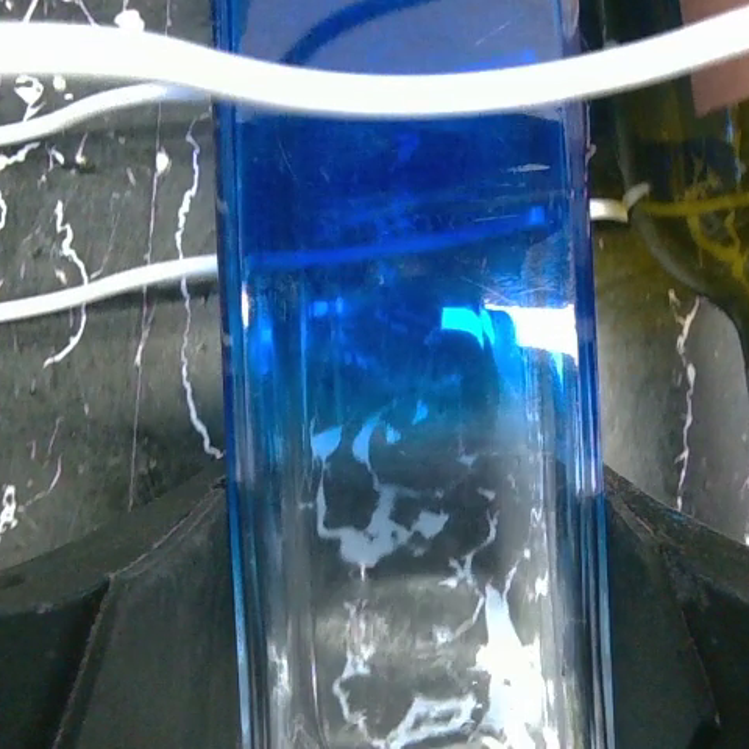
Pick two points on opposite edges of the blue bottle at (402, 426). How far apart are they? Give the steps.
True span: about 5.7 cm
Opposite edges: (229, 434), (596, 419)
Apparent span = sqrt((596 - 229)^2 + (434 - 419)^2) = 367 px
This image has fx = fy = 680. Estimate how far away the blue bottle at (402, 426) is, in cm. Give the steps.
Depth = focal length * true span / apparent span = 680 * 5.7 / 367 = 10.6 cm
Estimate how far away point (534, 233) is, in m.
0.104
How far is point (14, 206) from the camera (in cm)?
16.3
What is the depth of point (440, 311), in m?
0.103
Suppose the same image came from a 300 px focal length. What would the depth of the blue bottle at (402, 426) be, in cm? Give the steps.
Depth = focal length * true span / apparent span = 300 * 5.7 / 367 = 4.7 cm
